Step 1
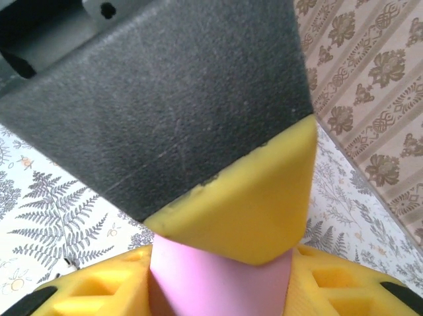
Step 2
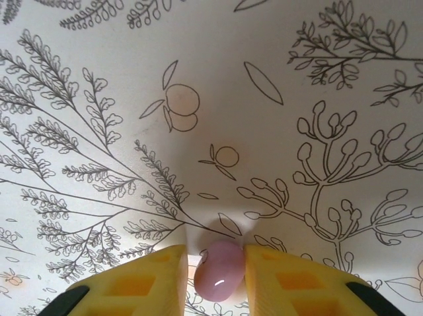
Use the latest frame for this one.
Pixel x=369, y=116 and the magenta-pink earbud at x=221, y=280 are 6.6 centimetres apart.
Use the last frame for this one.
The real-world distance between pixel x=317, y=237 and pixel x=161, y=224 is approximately 5.3 centimetres.
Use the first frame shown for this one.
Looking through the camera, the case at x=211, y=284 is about 7.2 centimetres away.
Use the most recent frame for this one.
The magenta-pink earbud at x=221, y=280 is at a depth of 8.5 centimetres.
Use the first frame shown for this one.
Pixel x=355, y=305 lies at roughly 5.9 centimetres from the camera.
